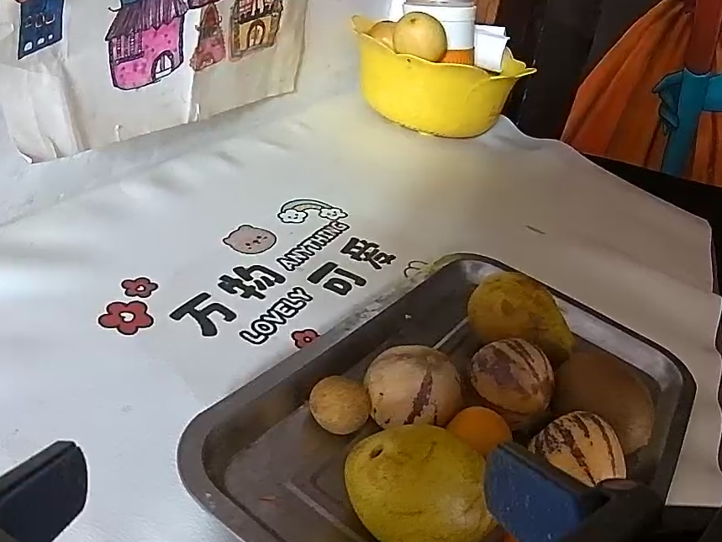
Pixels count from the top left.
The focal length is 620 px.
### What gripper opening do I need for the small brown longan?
30 millimeters

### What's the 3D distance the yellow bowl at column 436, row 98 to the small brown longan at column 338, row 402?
444 millimeters

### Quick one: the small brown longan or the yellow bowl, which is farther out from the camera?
The yellow bowl

